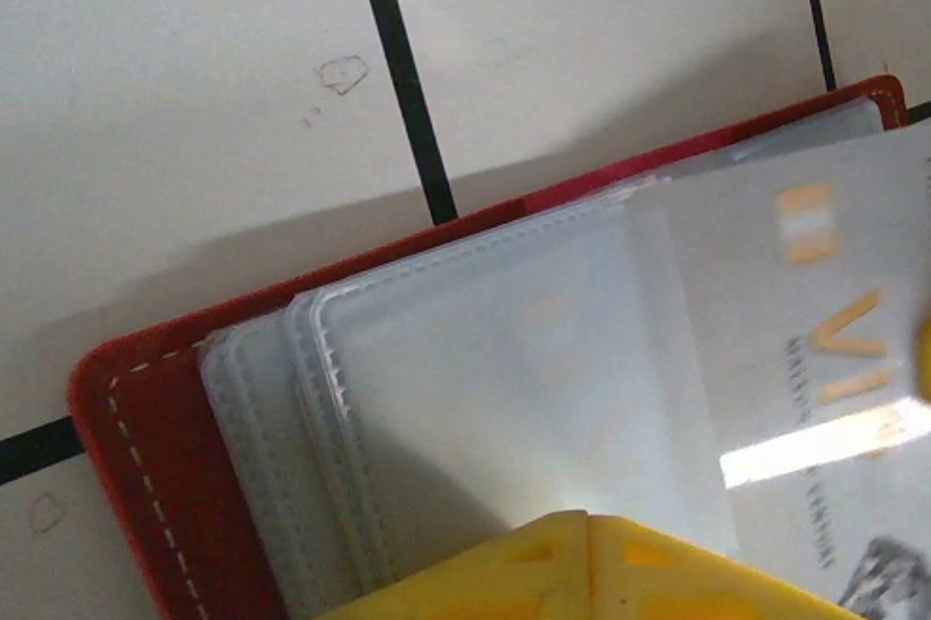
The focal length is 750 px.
[request] Where do I need to move, side to side and up and down, to be pointing at the pale grey card at (820, 393)?
[reply] right 3.7 centimeters, then up 0.6 centimeters
[request] What is the two-direction offset between the gripper axis and the red card holder at (137, 465)?
[reply] left 4.4 centimeters, then up 2.4 centimeters
